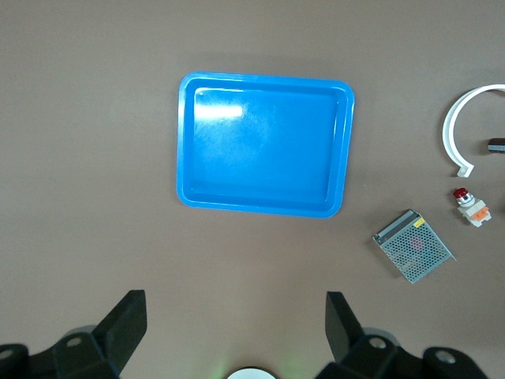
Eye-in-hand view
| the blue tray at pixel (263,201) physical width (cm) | 33.6 |
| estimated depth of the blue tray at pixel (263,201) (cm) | 63.6 |
